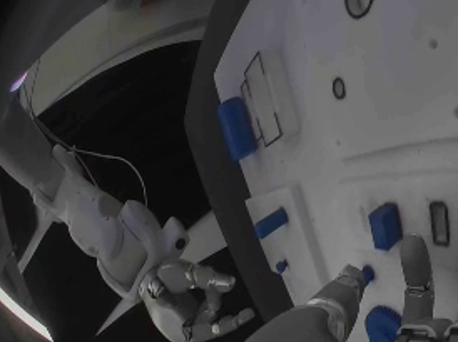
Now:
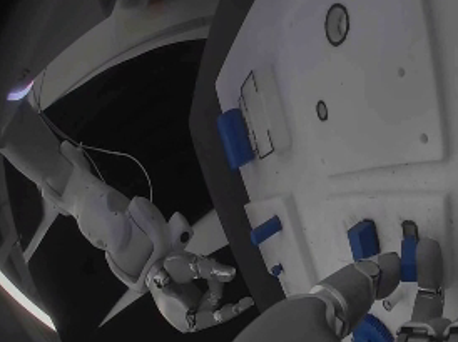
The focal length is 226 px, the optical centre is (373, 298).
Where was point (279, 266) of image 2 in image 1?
[284, 262]
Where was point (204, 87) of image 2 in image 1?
[201, 81]
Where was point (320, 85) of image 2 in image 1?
[337, 62]
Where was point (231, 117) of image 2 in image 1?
[232, 106]
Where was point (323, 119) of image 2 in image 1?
[340, 97]
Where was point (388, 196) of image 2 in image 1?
[414, 176]
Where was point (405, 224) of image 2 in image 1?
[433, 206]
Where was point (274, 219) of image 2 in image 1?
[280, 211]
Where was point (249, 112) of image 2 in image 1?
[253, 97]
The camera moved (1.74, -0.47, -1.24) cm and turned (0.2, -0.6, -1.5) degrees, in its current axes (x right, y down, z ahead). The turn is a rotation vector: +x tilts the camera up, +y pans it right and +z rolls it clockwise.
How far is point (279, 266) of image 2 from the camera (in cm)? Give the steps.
Match in image 1: (284, 262)
Lens distortion: too large to triangulate
Estimated depth ≈ 30.2 cm
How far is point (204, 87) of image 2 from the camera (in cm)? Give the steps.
Match in image 1: (201, 81)
Lens distortion: too large to triangulate
Estimated depth ≈ 28.0 cm
